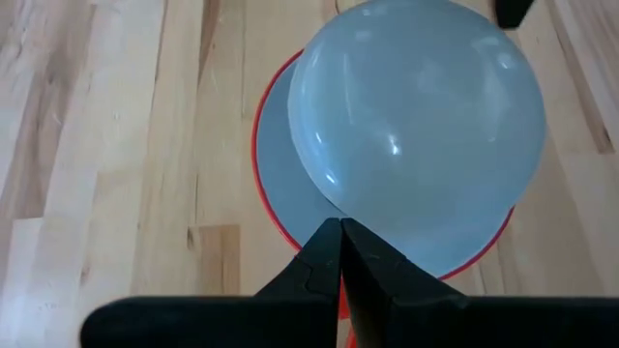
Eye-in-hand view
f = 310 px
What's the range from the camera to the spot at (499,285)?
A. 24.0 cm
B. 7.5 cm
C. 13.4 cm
A
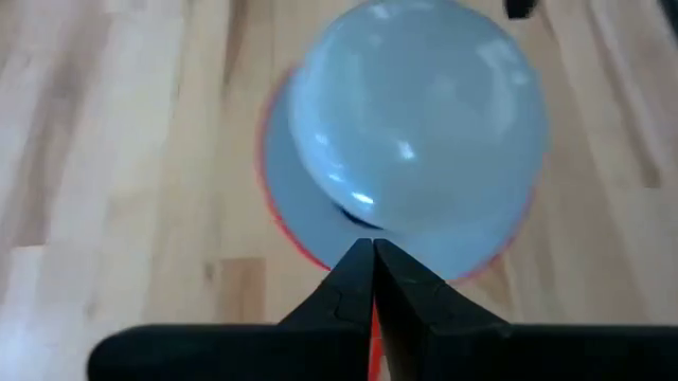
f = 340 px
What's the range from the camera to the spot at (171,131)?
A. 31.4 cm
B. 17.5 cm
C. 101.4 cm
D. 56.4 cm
A
